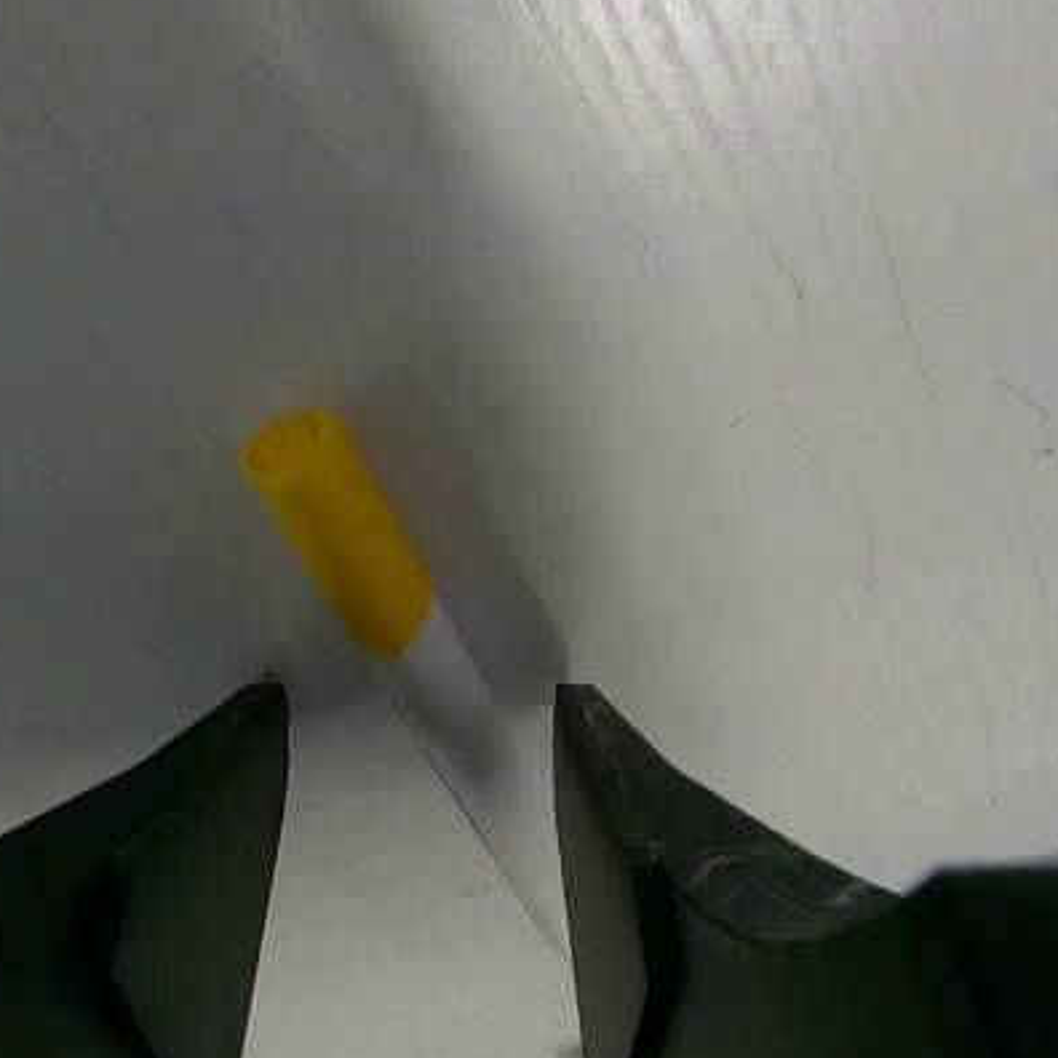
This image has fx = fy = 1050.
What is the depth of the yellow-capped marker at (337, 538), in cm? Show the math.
Actual span ≈ 1.1 cm
Opposite edges: (304, 560), (385, 508)
Span in pixels = √((385 − 304)² + (560 − 508)²) = 96 px
Distance = focal length × actual span ÷ span in pixels = 1050 × 1.1 ÷ 96 = 12.0 cm
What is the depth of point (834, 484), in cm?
13.6
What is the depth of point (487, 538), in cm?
13.5
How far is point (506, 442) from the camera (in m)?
0.126
